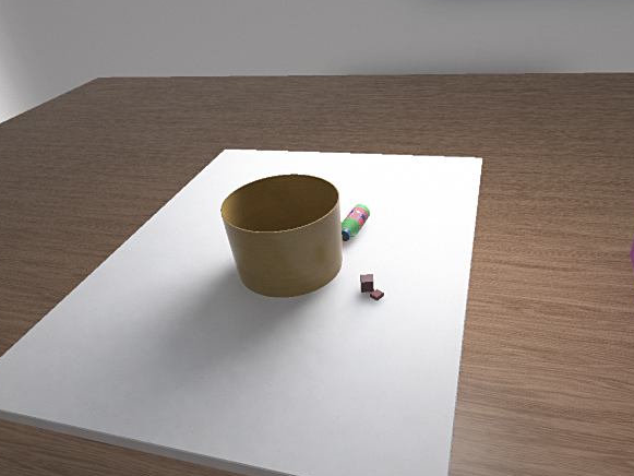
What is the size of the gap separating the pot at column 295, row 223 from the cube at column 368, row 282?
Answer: 2.5 in.
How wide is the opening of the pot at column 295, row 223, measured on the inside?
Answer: 9.9 in.
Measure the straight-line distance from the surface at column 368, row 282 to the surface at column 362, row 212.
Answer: 10.5 in.
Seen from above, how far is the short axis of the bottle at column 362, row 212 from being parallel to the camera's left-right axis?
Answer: 29°.
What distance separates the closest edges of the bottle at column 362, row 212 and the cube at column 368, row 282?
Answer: 6.2 in.
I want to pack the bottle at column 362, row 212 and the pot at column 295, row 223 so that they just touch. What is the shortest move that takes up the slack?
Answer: 0.5 in.
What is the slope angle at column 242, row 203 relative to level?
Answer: 88°.
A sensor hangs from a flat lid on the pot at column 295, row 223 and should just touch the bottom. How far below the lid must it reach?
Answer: 6.6 in.
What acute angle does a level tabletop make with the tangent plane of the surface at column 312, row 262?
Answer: 87°.
